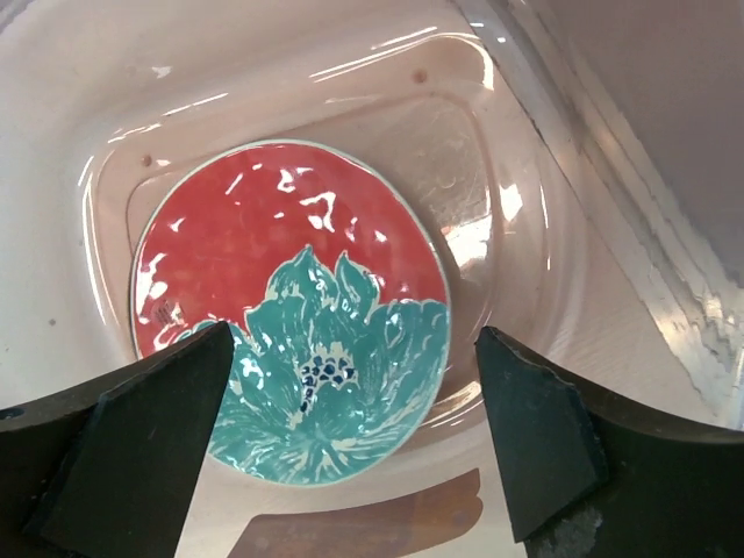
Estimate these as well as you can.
From the hand's current position, the floral plate located at (x=291, y=313) is to the left.
In the pointing direction, the distance still to close between the jaws and the floral plate located at (x=291, y=313) is 3.5 inches.
